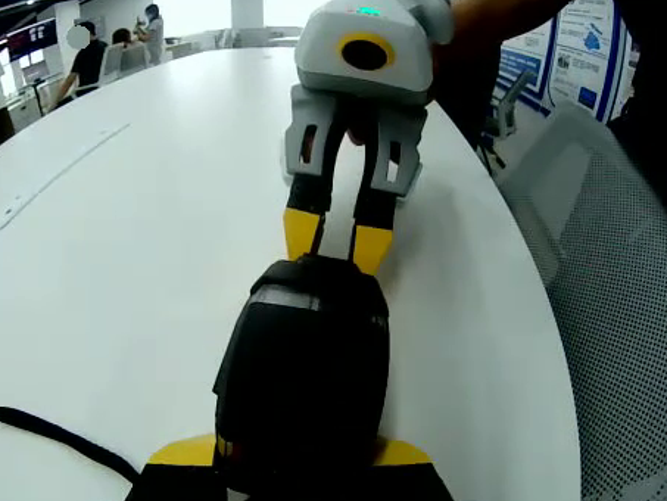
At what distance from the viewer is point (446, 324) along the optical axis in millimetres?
184

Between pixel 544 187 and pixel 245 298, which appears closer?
pixel 245 298

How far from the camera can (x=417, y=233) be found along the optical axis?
24.8 cm

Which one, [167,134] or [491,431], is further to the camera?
[167,134]

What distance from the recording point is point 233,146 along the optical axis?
356 millimetres

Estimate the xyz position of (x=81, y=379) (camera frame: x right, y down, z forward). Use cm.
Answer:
(-15.2, 7.4, 13.2)

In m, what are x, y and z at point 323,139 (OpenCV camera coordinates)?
(-0.006, -0.070, 0.187)

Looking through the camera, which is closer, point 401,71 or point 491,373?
point 401,71

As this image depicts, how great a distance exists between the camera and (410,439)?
131 mm

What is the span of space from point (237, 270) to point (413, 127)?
5.89 inches

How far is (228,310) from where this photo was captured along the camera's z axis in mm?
181

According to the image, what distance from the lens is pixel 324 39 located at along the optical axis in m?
0.12

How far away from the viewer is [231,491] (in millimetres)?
100

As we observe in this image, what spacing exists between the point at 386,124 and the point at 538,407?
197 millimetres

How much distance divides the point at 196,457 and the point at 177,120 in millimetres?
526

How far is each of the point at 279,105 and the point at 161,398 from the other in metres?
0.49

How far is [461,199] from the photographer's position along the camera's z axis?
0.966ft

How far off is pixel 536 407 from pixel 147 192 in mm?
374

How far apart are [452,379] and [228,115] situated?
0.47 m

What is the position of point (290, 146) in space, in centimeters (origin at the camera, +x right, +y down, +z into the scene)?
(-2.6, -6.6, 18.8)

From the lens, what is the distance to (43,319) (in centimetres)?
15.7

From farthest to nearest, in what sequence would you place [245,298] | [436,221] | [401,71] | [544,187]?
[544,187], [436,221], [245,298], [401,71]

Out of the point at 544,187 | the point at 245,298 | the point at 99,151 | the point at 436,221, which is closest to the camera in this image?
the point at 245,298
